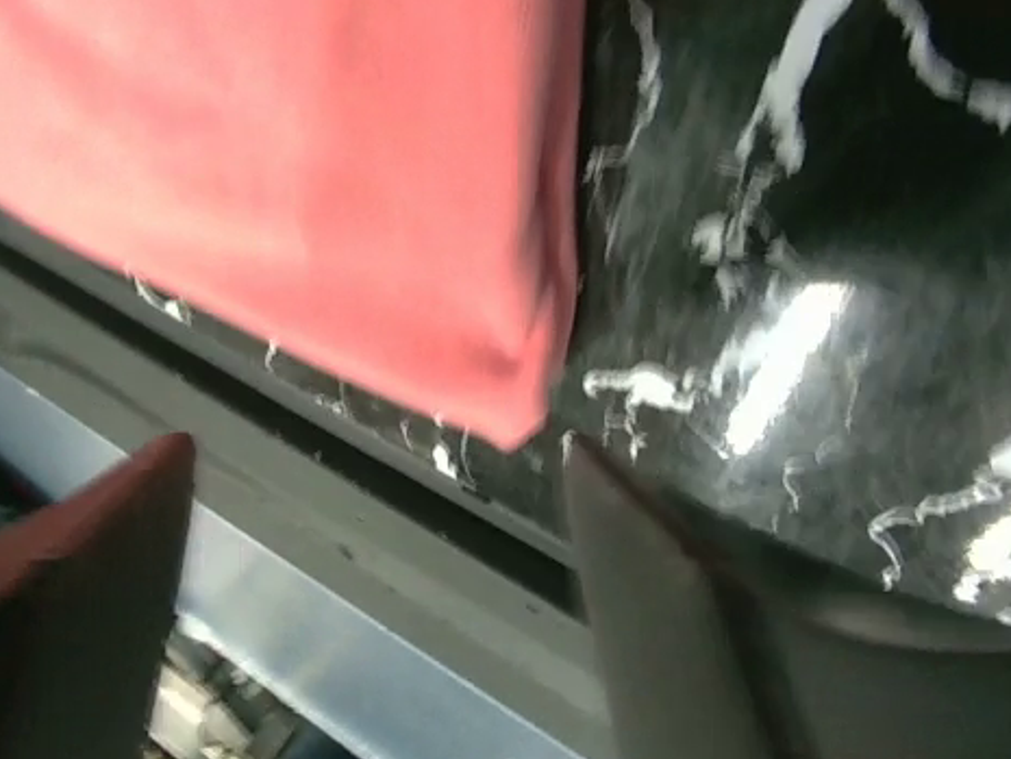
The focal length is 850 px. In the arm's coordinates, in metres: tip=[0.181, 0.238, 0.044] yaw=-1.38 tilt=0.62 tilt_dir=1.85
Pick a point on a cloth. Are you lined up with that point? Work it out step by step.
Cloth: pixel (255, 53)
Spot straight below the gripper: (459, 348)
Offset right in the picture ≈ -0.041 m
Offset up in the picture ≈ 0.050 m
Picture right, in the arm's axes = (cos(yaw), sin(yaw)) = (cos(-1.38), sin(-1.38)) = (0.190, -0.982)
Picture up, in the arm's axes = (-sin(yaw), cos(yaw)) = (0.982, 0.190)
Move = offset right × picture right + offset up × picture up = -0.041 × (0.190, -0.982) + 0.050 × (0.982, 0.190) = (0.041, 0.050) m
New position = tip + move = (0.181, 0.238) + (0.041, 0.050) = (0.222, 0.288) m
Length of the move = √(0.041² + 0.050²) = 0.065 m
Lined up (within 0.02 m)? 0.065 ≥ 0.02, so no
